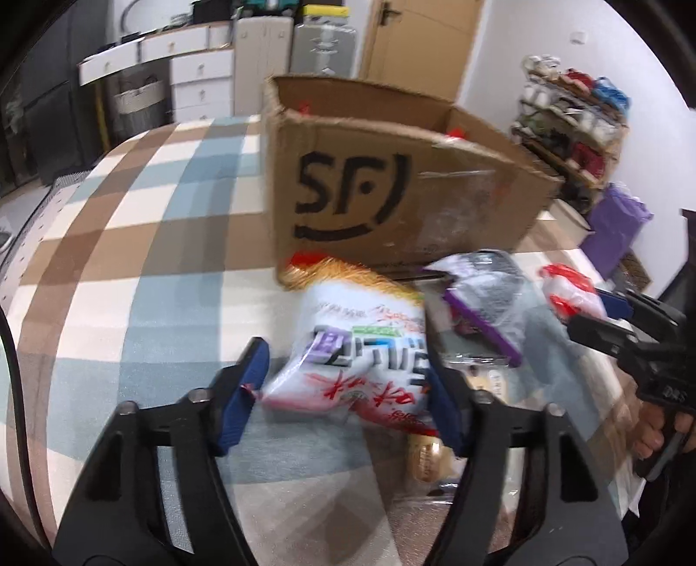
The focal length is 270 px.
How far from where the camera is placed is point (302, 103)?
10.05 inches

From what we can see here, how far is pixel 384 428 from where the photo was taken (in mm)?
147

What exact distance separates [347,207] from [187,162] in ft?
1.100

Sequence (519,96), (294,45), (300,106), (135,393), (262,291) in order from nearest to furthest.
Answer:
(135,393) < (262,291) < (300,106) < (294,45) < (519,96)

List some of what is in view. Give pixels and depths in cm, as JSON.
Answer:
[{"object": "noodle packet", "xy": [352, 348], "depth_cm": 9.9}]

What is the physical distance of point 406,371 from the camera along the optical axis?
9.6cm

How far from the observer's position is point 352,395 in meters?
0.099

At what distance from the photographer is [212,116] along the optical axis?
5.094ft

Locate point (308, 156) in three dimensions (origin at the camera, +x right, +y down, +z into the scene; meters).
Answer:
(-0.016, -0.055, 0.119)

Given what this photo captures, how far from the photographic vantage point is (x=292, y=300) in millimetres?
204

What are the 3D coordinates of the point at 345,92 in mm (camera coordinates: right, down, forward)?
(5, -209, 259)

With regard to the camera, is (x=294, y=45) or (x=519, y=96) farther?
(x=519, y=96)

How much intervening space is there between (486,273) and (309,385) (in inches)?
6.00

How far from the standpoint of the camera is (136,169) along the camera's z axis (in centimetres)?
31.6

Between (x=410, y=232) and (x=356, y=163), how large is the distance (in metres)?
0.067

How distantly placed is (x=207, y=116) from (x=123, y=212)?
5.989 ft

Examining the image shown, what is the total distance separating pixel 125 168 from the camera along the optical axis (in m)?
0.317

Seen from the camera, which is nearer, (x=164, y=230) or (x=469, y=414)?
(x=469, y=414)
